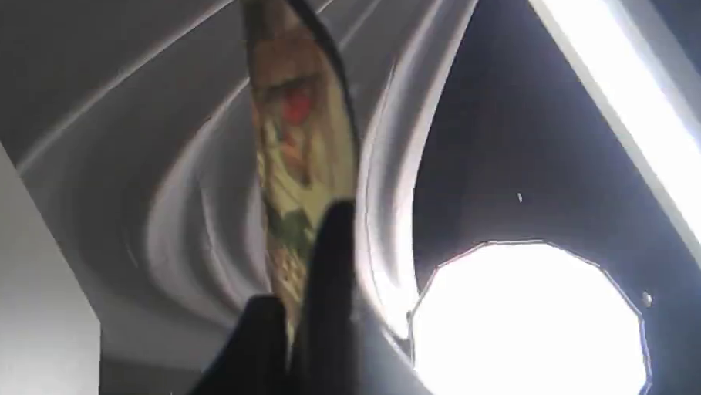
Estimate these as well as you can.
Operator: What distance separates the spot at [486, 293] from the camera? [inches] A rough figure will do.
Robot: 115 in
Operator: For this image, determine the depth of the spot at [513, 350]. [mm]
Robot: 2846 mm
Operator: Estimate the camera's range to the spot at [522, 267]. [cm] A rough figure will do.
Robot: 293 cm
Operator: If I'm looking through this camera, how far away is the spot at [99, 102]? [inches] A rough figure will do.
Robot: 62 in
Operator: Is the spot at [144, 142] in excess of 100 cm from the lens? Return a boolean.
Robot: true
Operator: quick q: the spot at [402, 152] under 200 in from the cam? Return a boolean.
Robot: true
